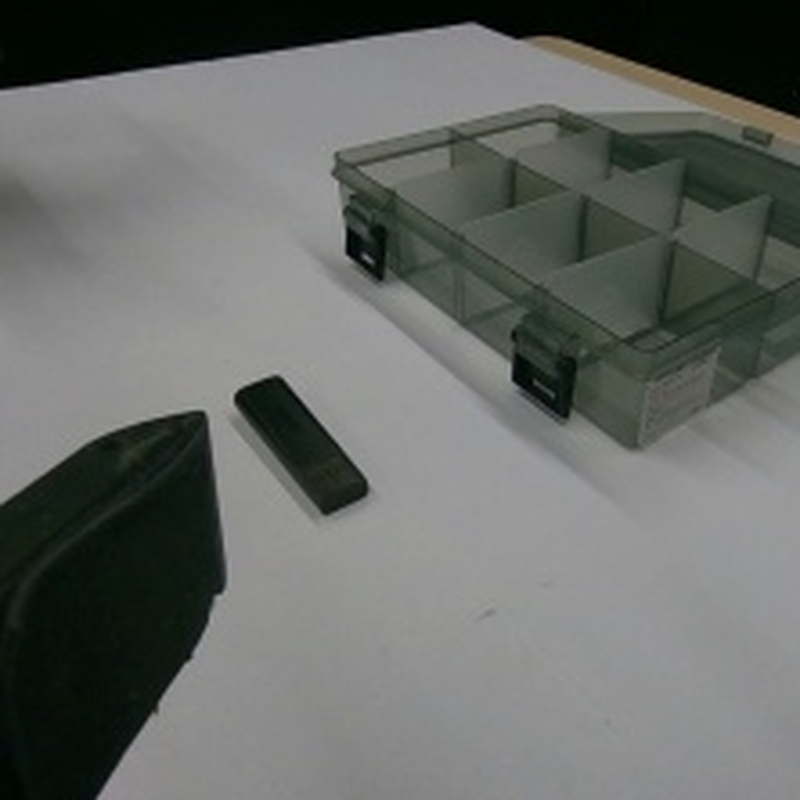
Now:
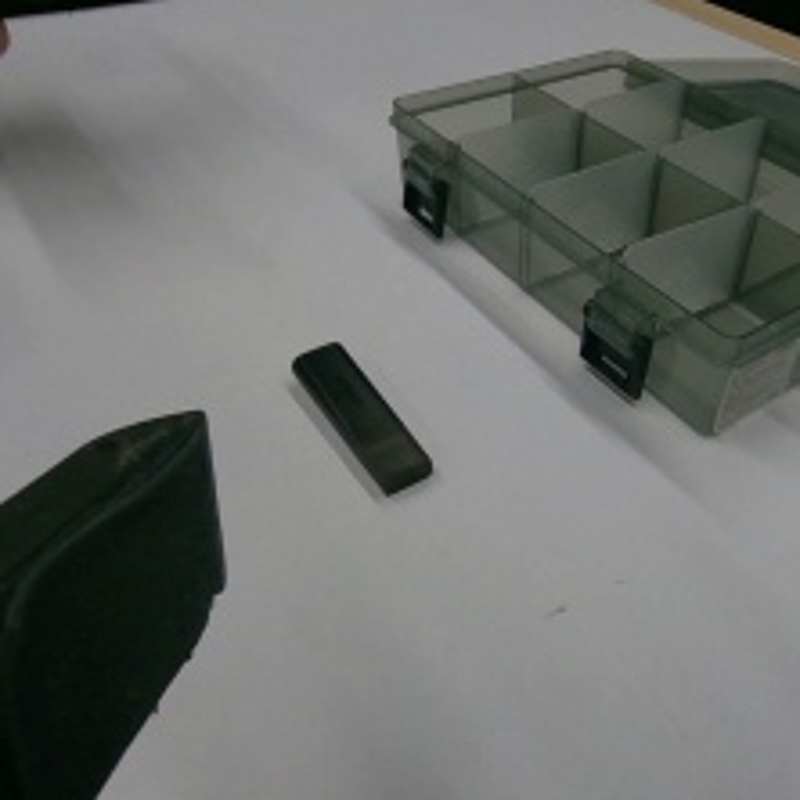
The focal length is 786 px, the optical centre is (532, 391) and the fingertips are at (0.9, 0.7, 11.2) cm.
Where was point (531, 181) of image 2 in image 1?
[461, 221]
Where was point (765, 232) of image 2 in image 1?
[684, 260]
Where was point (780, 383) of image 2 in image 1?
[700, 398]
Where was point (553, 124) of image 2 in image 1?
[486, 171]
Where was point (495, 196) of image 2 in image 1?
[429, 236]
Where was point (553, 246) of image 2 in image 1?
[487, 282]
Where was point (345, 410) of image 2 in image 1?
[285, 438]
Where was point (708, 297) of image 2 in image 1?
[635, 323]
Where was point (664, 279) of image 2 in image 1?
[588, 305]
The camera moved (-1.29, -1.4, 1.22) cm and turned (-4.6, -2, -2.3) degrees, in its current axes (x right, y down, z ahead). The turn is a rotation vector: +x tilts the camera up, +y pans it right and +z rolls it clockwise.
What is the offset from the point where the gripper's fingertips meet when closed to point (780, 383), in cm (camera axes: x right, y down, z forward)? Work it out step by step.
In image 1: (700, 398)
Lens distortion: small
Corrected for the turn = (700, 398) rotated by (4.6, 2, 2.3) degrees = (730, 342)
Shift in x = 730 - 780 = -50 px
Pixels from centre = 730 - 532 = 198 px
Depth = (focal length * move right - pixels from centre * move ahead) / shift = (786 * (-1.29) - 198 * 1.22) / (-50) = (-1013.94 - 241.56) / (-50) = -1255.5 / (-50) = 25.1 cm
Right of the camera = (x - centre x) * depth / focal length = (780 - 532) * 25.1 / 786 = 7.9 cm
Down from the camera = (y - centre y) * depth / focal length = (383 - 391) * 25.1 / 786 = -0.3 cm
From the fingertips = (right, down, depth) - fingertips = (7.9, -0.3, 25.1) - (0.9, 0.7, 11.2) = (7.0, -1.0, 13.9) cm
Between the fingers? no
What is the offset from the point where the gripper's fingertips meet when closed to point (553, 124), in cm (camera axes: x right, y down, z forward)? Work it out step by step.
In image 1: (486, 171)
Lens distortion: small
Corrected for the turn = (486, 171) rotated by (4.6, 2, 2.3) degrees = (523, 100)
Shift in x = 523 - 553 = -30 px
Pixels from centre = 523 - 532 = -9 px
Depth = (focal length * move right - pixels from centre * move ahead) / shift = (786 * (-1.29) - (-9) * 1.22) / (-30) = (-1013.94 - (-10.98)) / (-30) = -1002.96 / (-30) = 33.4 cm
Right of the camera = (x - centre x) * depth / focal length = (553 - 532) * 33.4 / 786 = 0.9 cm
Down from the camera = (y - centre y) * depth / focal length = (124 - 391) * 33.4 / 786 = -11.3 cm
From the fingertips = (right, down, depth) - fingertips = (0.9, -11.3, 33.4) - (0.9, 0.7, 11.2) = (0.0, -12.0, 22.2) cm
Between the fingers? no
